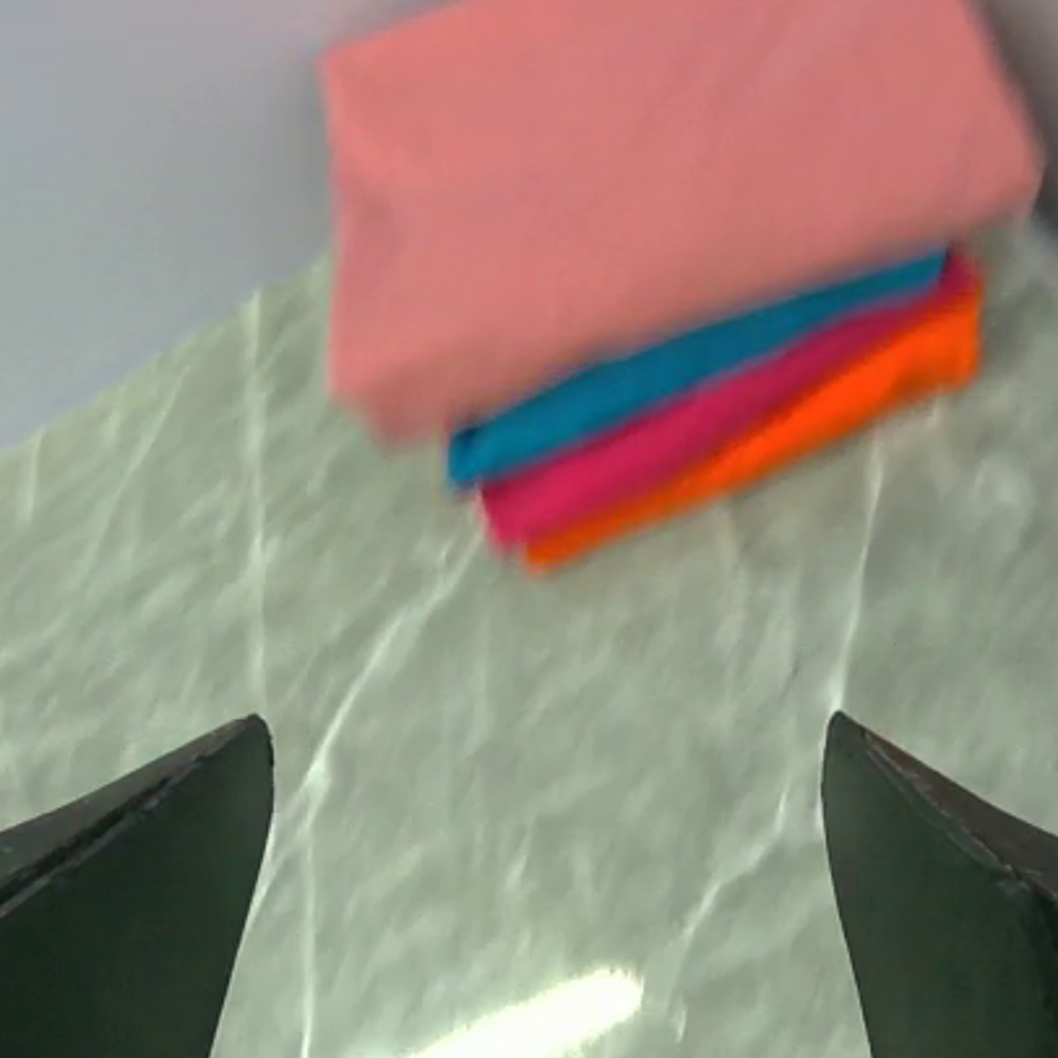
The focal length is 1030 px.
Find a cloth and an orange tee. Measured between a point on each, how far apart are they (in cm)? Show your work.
Cloth: at (618, 467), depth ~ 39.8 cm
Orange tee: at (931, 358), depth ~ 38.8 cm
Offset in the image plane ~ 12.5 cm
Depth offset = 39.8 - 38.8 = 1.0 cm
Distance = sqrt(offset in the image plane**2 + depth offset**2) = sqrt(12.5**2 + 1.0**2) = 12.5 cm
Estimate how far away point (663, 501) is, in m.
0.421
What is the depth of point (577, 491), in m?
0.402
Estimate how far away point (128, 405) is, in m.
0.560
